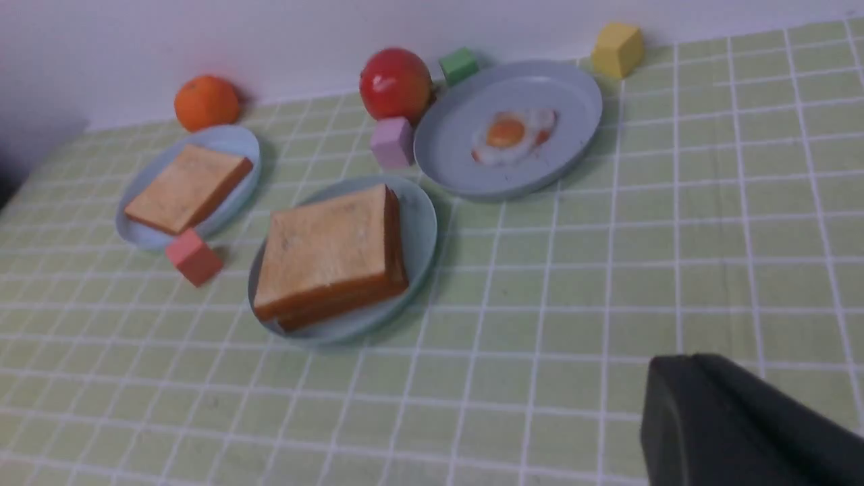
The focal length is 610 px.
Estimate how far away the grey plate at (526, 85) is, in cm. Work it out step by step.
Physical size: about 18.4 cm
Edge pixels: (430, 177), (594, 80)
Apparent size = sqrt((594 - 430)^2 + (177 - 80)^2) = 191 px
Distance from the camera = focal length * physical size / apparent size = 610 * 18.4 / 191 = 58.8 cm
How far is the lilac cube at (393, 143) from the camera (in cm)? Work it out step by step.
Physical size: about 4.2 cm
Edge pixels: (370, 143), (412, 143)
Apparent size = 412 - 370 = 42 px
Distance from the camera = focal length * physical size / apparent size = 610 * 4.2 / 42 = 61.0 cm
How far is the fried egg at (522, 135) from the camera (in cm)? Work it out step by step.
Physical size: about 7.7 cm
Edge pixels: (472, 141), (550, 133)
Apparent size = sqrt((550 - 472)^2 + (141 - 133)^2) = 78 px
Distance from the camera = focal length * physical size / apparent size = 610 * 7.7 / 78 = 60.2 cm
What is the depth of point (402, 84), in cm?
62.2
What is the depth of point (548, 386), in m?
0.42
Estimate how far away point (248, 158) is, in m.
0.71
